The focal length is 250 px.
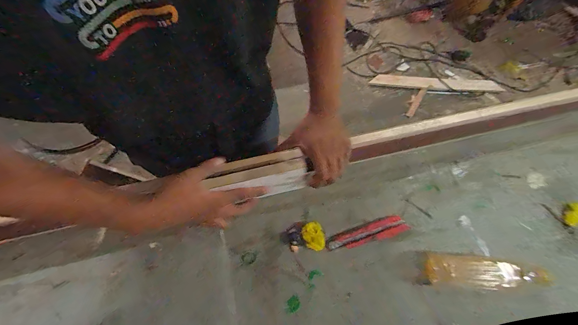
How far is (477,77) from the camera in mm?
1585

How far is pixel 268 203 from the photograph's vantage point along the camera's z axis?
0.452 meters

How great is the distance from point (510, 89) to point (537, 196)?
142.4 centimetres

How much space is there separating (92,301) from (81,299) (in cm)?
2.0

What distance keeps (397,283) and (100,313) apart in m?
0.524

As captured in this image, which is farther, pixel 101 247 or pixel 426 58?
pixel 426 58

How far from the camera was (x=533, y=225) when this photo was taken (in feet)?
1.567

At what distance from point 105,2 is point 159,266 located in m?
0.421

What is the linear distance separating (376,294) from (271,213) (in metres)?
0.237

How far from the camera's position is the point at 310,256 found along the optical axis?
447 mm

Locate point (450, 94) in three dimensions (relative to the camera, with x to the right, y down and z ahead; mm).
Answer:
(991, -415, 1513)

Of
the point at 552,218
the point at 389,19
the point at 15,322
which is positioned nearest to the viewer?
the point at 15,322

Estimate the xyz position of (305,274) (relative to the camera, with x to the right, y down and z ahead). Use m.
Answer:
(0.029, 0.200, 0.441)

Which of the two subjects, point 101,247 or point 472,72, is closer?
point 101,247

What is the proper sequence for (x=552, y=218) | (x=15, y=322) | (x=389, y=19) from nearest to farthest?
(x=15, y=322) < (x=552, y=218) < (x=389, y=19)

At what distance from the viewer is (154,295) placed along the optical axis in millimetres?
436

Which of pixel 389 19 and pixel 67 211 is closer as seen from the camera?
pixel 67 211

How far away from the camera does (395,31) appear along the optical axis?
1517mm

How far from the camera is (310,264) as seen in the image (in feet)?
1.457

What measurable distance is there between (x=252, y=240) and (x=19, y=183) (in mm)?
399

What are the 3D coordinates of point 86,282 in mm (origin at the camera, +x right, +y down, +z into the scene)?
(-358, 214, 438)

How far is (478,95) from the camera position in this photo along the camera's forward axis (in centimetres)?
152.9

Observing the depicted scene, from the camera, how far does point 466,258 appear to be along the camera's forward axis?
438 mm
